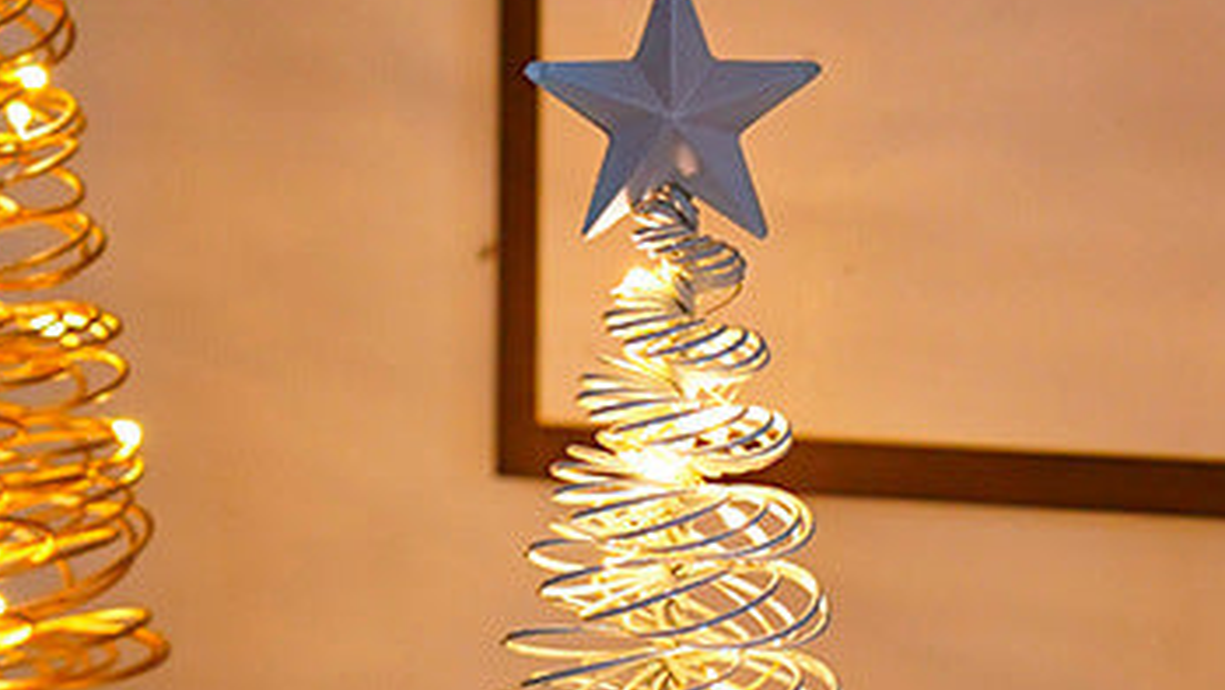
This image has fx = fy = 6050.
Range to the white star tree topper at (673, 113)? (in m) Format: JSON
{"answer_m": 0.888}
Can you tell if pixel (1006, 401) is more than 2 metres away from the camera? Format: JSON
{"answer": false}
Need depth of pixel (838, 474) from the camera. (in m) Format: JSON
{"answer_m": 1.059}
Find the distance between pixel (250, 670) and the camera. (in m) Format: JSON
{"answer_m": 1.112}
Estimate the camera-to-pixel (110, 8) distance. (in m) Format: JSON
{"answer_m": 1.108}
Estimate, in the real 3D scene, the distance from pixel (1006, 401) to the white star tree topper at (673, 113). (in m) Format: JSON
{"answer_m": 0.176}
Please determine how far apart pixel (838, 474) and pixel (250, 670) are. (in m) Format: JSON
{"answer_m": 0.122}
